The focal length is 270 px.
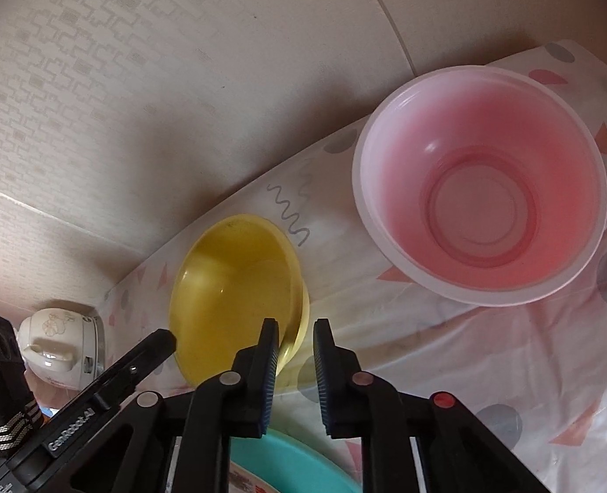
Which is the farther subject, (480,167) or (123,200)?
(123,200)

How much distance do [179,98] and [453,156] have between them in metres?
0.20

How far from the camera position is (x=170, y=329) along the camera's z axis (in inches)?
6.73

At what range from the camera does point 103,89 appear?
0.470 feet

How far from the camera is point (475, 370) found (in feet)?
0.33

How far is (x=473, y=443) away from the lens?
46 mm

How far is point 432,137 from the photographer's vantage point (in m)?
0.12

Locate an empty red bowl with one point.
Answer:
(481, 185)

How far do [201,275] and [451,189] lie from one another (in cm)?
17.8

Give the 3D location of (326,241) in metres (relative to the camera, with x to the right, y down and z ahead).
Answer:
(0.015, -0.004, 0.176)

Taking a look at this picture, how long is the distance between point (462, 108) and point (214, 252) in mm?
182

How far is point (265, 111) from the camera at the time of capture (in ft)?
0.70

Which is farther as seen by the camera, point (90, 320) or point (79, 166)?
point (90, 320)

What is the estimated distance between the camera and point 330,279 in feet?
0.54

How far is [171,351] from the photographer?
6.11 inches

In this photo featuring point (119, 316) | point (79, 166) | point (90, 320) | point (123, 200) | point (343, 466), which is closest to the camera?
point (343, 466)

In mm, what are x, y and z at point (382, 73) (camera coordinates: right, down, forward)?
(71, -155, 199)

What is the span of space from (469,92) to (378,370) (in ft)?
0.50
